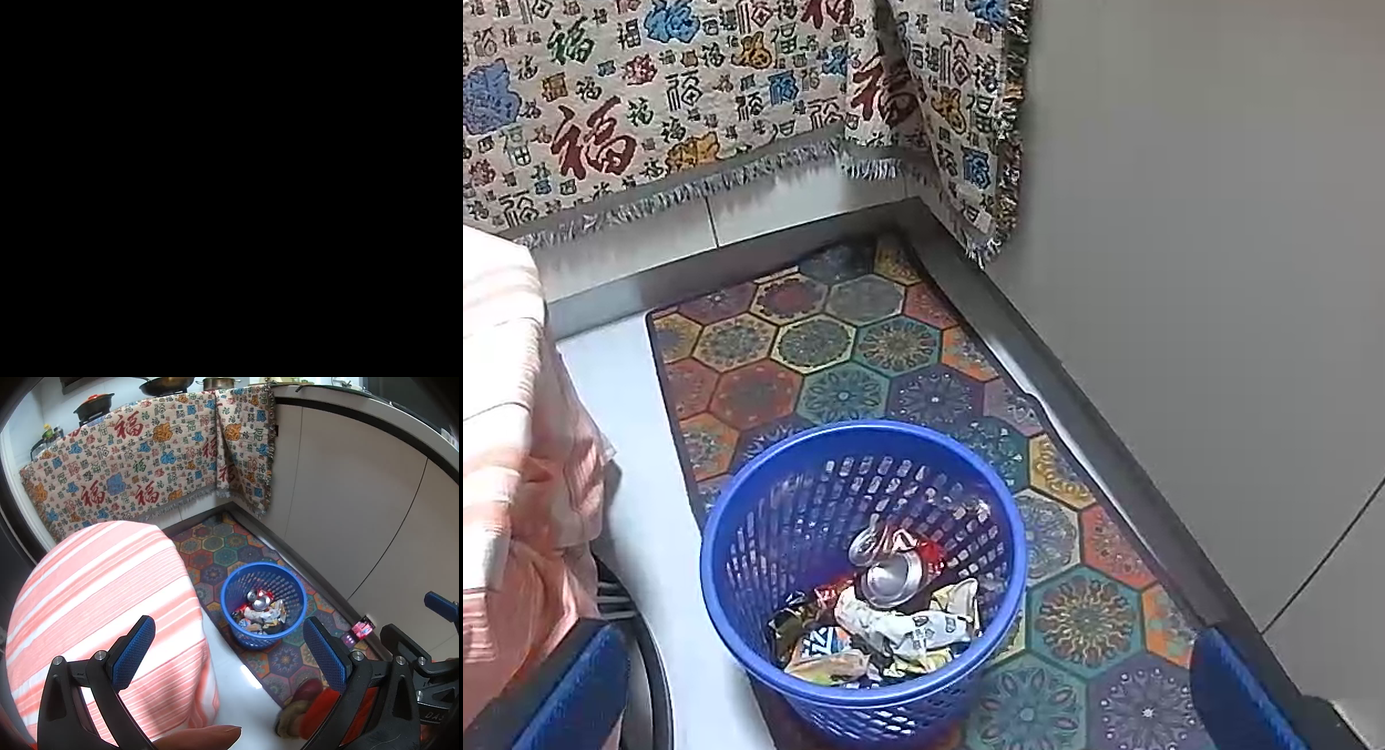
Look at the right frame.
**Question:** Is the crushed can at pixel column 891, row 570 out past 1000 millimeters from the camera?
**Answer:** No.

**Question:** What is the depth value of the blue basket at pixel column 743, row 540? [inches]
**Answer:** 22.2 inches.

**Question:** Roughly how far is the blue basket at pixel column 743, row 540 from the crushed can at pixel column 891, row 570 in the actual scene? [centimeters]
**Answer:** 15.2 centimeters.

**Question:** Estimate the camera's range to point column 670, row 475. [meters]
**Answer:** 0.867 meters.

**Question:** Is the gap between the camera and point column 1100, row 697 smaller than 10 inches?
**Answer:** No.

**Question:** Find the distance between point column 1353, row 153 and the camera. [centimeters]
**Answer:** 35.2 centimeters.

